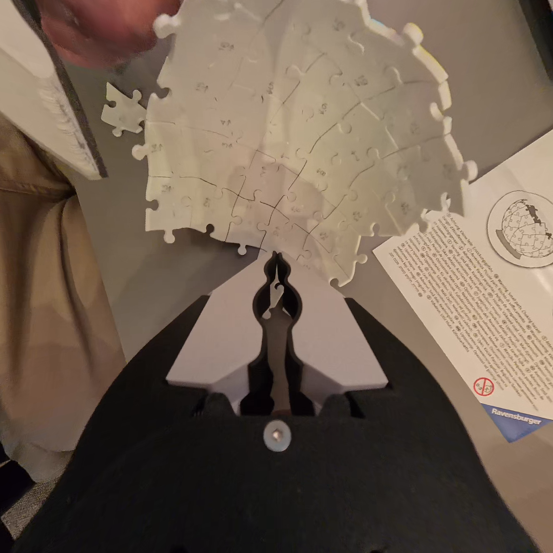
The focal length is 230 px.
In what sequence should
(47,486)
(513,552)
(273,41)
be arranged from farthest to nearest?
(47,486) → (273,41) → (513,552)

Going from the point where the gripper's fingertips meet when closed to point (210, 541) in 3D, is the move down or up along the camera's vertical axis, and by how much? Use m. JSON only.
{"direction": "down", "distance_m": 0.057}

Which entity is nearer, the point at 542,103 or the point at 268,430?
the point at 268,430

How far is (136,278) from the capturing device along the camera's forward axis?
16.1 centimetres

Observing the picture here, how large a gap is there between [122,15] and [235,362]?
152 mm

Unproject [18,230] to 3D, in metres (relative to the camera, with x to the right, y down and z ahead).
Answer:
(-0.199, -0.036, 0.179)

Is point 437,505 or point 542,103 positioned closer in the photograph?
point 437,505

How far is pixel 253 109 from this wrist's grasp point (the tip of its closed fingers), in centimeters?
7.9

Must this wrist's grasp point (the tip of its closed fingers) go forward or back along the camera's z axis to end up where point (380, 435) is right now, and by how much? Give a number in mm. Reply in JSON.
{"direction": "back", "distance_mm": 103}

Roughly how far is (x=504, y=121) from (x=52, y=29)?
0.841 feet

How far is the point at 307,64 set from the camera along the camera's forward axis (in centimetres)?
8.0

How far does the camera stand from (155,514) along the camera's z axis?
0.039m

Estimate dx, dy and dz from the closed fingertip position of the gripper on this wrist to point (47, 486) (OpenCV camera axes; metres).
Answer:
(-0.694, 0.650, 0.550)

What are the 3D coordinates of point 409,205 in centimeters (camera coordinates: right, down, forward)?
(5.5, -2.9, 9.7)

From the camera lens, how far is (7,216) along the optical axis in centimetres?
17.2

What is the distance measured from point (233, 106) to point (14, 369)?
0.228m

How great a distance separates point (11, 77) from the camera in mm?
49

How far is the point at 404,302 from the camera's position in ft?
0.502

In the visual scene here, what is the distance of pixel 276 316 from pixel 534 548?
0.126 m

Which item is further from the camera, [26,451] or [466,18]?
[26,451]

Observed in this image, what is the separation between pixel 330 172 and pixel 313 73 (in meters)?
0.041

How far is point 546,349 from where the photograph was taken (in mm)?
145

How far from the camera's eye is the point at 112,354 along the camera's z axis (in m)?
0.192

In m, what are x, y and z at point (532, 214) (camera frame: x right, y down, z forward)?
(0.166, -0.040, 0.151)

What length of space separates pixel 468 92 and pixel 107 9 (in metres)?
0.207

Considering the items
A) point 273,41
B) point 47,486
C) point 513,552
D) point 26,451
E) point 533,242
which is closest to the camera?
point 513,552

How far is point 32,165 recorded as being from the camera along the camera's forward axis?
192mm
